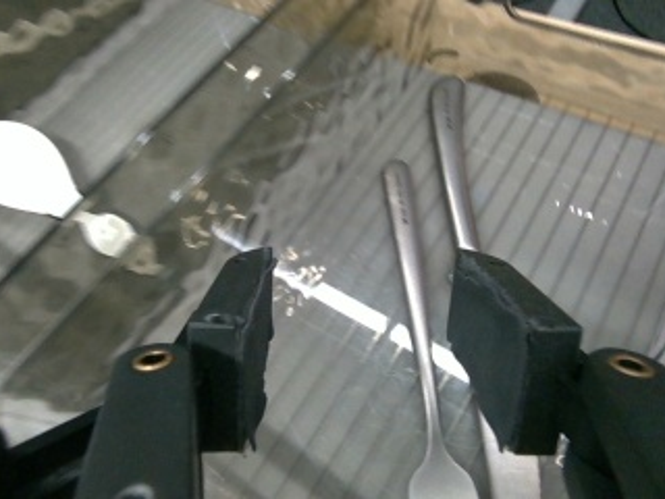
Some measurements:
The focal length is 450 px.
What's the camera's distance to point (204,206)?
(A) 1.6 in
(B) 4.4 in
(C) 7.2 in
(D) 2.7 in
(C)

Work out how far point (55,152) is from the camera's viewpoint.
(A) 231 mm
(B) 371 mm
(A)

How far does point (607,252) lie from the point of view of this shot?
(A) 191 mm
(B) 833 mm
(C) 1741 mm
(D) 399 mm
(A)

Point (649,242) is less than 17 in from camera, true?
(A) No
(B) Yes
(B)

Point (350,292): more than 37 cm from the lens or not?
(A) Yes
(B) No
(B)

